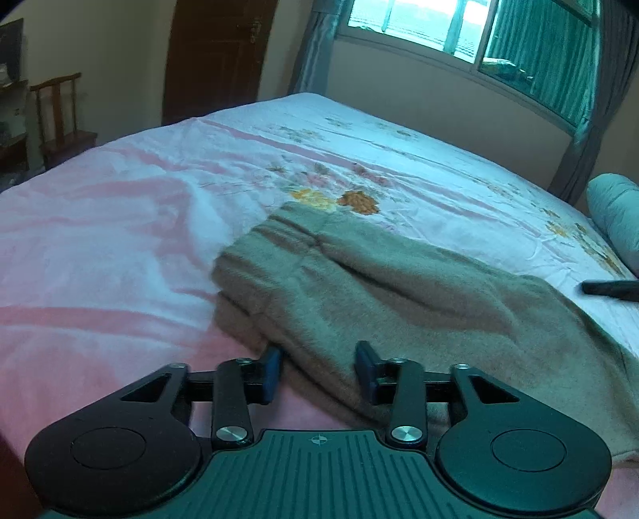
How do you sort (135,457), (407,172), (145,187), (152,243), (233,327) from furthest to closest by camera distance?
(407,172), (145,187), (152,243), (233,327), (135,457)

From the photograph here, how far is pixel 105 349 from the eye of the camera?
14.0 centimetres

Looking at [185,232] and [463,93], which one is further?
[463,93]

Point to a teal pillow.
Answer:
(617, 214)

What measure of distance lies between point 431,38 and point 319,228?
72.53 inches

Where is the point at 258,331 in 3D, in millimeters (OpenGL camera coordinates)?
(-34, -30, -161)

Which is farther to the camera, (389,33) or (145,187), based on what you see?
(389,33)

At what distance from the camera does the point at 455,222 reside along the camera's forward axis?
42.1cm

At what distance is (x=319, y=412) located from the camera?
14.5 centimetres

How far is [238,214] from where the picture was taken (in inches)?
11.65

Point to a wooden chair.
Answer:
(59,115)

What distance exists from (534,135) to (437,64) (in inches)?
28.31

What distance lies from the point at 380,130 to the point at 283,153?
584 millimetres

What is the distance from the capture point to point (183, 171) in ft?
1.153

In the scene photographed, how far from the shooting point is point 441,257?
247mm

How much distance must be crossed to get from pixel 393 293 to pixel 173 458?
0.184 meters

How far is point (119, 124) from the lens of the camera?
1502mm

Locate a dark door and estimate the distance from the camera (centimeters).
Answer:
[216,59], 147.6 centimeters

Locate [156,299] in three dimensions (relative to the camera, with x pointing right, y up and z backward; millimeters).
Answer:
(-111, -16, -182)

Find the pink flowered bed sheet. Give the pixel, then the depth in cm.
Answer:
(119, 248), 21.0 cm

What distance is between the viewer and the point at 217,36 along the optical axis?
137.3cm
